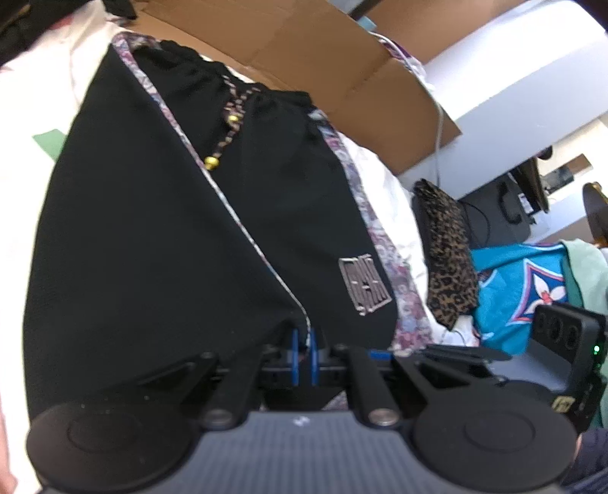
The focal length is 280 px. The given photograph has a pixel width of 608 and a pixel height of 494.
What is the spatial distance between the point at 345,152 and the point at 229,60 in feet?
1.01

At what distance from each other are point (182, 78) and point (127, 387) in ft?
1.14

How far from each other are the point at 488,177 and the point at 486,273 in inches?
10.36

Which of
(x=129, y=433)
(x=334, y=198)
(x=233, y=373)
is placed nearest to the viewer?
(x=129, y=433)

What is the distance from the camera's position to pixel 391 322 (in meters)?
0.36

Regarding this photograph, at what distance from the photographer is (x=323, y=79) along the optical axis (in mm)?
475

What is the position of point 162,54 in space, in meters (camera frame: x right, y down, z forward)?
(-0.175, -0.266, 0.246)

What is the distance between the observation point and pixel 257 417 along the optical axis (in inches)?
2.35

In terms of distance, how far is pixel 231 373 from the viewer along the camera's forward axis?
0.264ft

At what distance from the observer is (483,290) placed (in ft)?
2.09

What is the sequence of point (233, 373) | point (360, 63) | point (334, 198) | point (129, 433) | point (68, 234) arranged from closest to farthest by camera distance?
point (129, 433), point (233, 373), point (68, 234), point (334, 198), point (360, 63)

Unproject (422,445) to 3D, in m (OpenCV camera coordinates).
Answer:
(0.026, 0.038, 0.046)

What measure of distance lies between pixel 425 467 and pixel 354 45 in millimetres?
594

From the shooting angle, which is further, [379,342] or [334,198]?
[334,198]

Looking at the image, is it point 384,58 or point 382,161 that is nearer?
point 384,58

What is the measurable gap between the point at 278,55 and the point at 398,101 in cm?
26.2

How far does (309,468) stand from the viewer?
4.3 centimetres

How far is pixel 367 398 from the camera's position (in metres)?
0.06

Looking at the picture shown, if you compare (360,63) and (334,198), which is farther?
(360,63)

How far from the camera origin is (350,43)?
405 mm

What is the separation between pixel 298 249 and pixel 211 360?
206mm

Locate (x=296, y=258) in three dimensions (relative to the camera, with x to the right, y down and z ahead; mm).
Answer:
(-5, -5, 283)

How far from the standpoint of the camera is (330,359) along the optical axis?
3.83 inches
